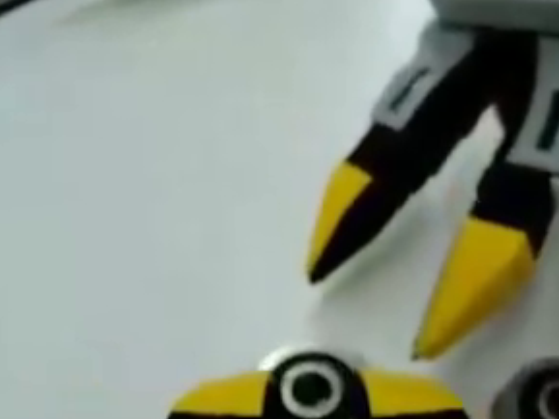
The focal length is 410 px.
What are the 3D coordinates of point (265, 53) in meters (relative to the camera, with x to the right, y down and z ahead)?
(-0.014, -0.148, 0.370)

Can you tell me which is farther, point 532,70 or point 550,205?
point 532,70

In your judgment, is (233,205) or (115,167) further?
(115,167)

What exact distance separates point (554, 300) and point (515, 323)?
0.083 feet

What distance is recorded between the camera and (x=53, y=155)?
26.9cm

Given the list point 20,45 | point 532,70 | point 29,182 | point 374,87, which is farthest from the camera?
point 20,45

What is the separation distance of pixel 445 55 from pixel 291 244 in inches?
4.39

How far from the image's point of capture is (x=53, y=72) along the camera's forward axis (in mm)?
403

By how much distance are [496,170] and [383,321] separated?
75 mm

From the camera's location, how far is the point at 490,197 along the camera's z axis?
0.118 metres

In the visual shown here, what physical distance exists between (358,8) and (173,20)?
9.66 inches

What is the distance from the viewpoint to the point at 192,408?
0.277 ft

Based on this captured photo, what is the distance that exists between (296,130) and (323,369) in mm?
176

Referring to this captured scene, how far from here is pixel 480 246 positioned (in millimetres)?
114

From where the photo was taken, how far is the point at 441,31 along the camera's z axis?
165mm

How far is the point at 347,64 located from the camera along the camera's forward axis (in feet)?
1.114

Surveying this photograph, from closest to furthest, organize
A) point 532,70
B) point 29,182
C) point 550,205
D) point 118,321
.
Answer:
point 550,205, point 532,70, point 118,321, point 29,182

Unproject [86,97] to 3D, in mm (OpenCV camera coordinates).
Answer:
(-179, -99, 338)

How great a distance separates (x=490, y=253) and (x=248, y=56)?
0.313 metres

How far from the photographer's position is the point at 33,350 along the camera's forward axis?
0.155 meters

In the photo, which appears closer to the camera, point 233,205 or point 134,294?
point 134,294

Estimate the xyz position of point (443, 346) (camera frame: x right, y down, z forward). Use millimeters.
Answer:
(50, 43, 115)

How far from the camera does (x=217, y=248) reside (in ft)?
0.640
